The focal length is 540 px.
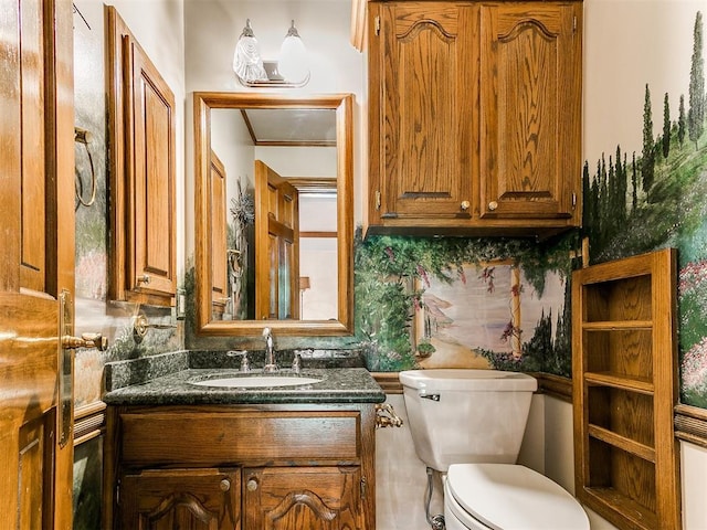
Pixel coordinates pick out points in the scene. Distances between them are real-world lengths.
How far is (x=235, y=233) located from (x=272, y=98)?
0.56 meters

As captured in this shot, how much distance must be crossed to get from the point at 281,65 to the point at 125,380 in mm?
1322

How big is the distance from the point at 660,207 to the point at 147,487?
1.57 meters

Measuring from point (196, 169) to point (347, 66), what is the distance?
743mm

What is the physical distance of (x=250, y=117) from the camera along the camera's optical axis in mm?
2199

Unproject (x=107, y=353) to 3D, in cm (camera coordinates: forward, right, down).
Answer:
(150, -68, 25)

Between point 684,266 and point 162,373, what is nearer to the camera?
point 684,266

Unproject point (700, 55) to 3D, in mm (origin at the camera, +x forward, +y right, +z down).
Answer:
(1251, 807, -486)

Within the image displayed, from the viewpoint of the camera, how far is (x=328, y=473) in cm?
152

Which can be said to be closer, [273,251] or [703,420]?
[703,420]

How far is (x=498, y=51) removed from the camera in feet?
6.06

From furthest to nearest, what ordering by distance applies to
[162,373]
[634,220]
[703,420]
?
[162,373] → [634,220] → [703,420]

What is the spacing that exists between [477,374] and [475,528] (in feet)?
2.38

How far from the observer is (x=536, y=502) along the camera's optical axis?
150 centimetres

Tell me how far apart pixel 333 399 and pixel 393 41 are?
1198 mm

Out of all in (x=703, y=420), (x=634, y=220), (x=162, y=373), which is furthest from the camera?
(x=162, y=373)

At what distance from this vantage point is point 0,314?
2.05ft

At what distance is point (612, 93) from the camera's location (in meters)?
1.66

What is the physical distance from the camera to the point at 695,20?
1.27m

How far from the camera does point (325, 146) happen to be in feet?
7.19

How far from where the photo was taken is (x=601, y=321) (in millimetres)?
1697

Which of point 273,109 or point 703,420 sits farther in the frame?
point 273,109

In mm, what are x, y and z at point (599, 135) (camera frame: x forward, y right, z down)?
(1736, 792, -418)
